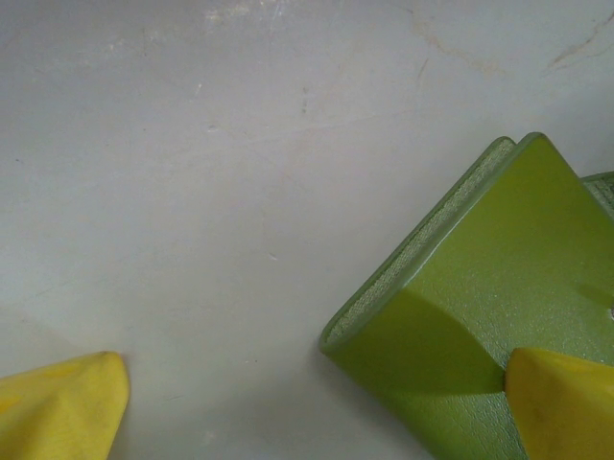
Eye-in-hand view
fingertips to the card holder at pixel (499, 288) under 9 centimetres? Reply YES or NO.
YES.
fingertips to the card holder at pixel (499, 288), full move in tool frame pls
4.4 centimetres right, 2.0 centimetres up, 0.6 centimetres forward.
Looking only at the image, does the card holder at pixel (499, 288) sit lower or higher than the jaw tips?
Higher.
